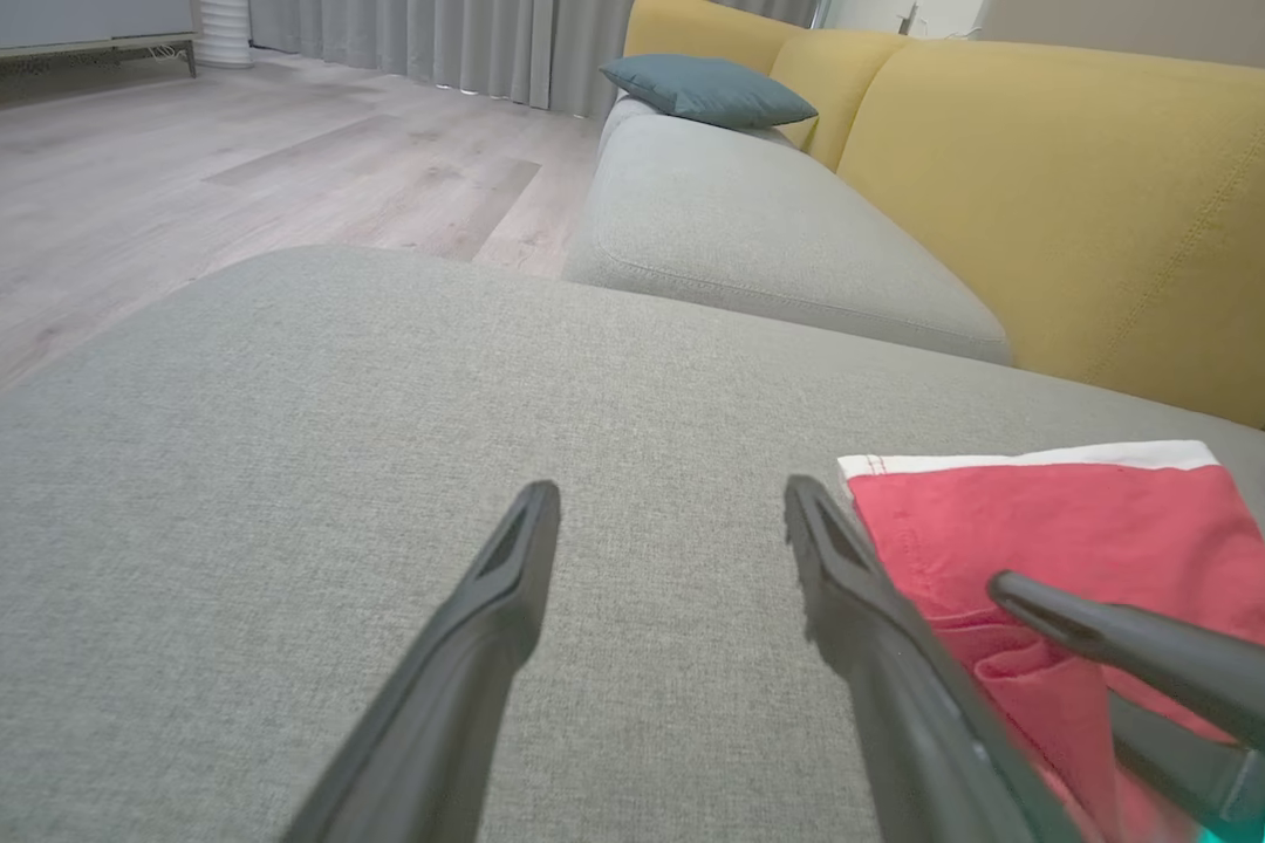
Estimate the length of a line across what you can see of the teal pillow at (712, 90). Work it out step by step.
Actual span ≈ 64.2 cm
Edges: (604, 66), (815, 114)
Span in the image = √((815 − 604)² + (114 − 66)²) = 216 px
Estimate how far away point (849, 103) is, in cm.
151.3
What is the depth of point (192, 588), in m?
0.181
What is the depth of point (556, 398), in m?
0.297
